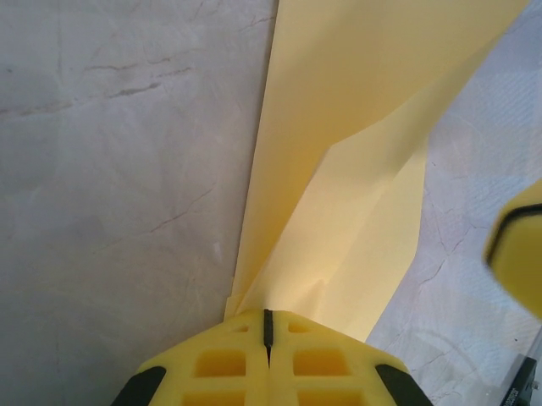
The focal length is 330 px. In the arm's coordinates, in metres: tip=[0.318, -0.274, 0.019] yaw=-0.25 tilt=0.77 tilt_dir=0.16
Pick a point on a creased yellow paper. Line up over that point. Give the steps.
Creased yellow paper: at (366, 74)
Where the gripper would land: (261, 325)
Offset right in the image ≈ 0.042 m
Offset up in the image ≈ 0.074 m
Image right, in the arm's axes = (cos(yaw), sin(yaw)) = (cos(-0.25), sin(-0.25)) = (0.969, -0.247)
Image up, in the arm's axes = (-sin(yaw), cos(yaw)) = (0.247, 0.969)
Move = offset right × image right + offset up × image up = 0.042 × (0.969, -0.247) + 0.074 × (0.247, 0.969) = (0.059, 0.061) m
New position = tip + move = (0.318, -0.274) + (0.059, 0.061) = (0.377, -0.213) m
Distance to move = √(0.059² + 0.061²) = 0.085 m
Lined up before moving (within 0.02 m)? 0.085 ≥ 0.02, so no
